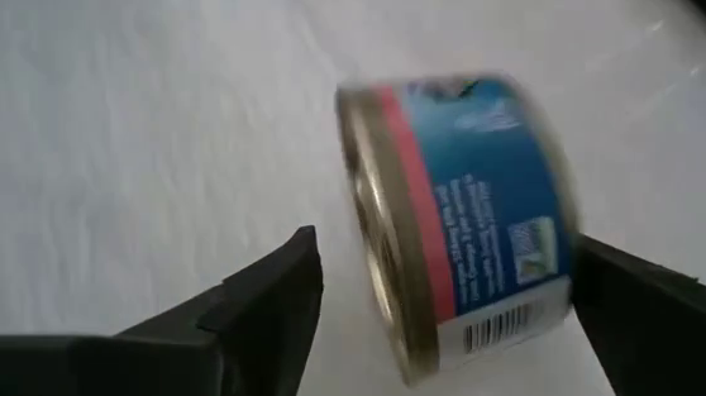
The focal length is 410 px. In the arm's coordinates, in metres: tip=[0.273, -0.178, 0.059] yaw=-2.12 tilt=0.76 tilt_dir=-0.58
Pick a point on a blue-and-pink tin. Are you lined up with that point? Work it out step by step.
Blue-and-pink tin: at (454, 223)
Going straight down, the gripper lands at: (446, 249)
Error right in the picture ≈ -0.001 m
Error up in the picture ≈ -0.002 m
Picture right, in the arm's axes = (cos(yaw), sin(yaw)) = (cos(-2.12), sin(-2.12)) = (-0.522, -0.853)
Picture up, in the arm's axes = (-sin(yaw), cos(yaw)) = (0.853, -0.522)
Move = error right × picture right + error up × picture up = -0.001 × (-0.522, -0.853) + (-0.002) × (0.853, -0.522) = (-0.001, 0.002) m
Goal = tip + move = (0.273, -0.178) + (-0.001, 0.002) = (0.272, -0.176) m
Length of the move = √((-0.001)² + 0.002²) = 0.002 m
Lined up (within 0.02 m)? 0.002 < 0.02, so yes
